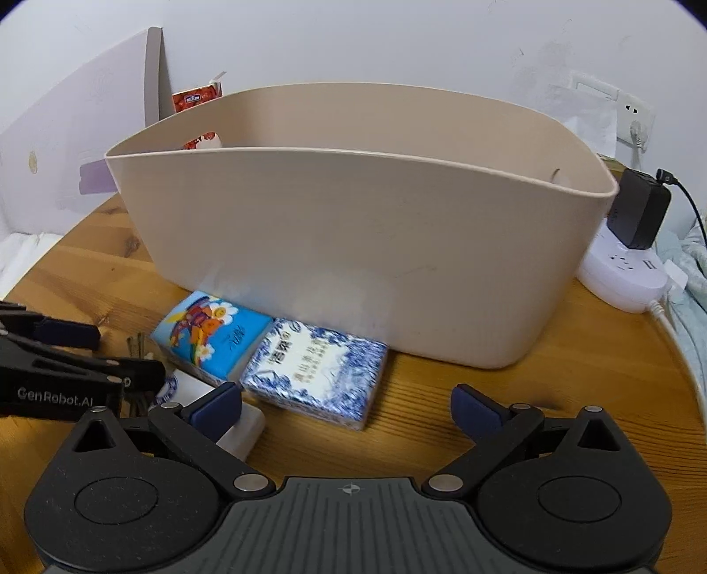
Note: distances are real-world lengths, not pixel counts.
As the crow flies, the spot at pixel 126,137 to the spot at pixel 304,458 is 757 mm.
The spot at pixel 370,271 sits 134 mm from the camera.
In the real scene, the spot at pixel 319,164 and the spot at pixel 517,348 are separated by 126 mm, point to point.
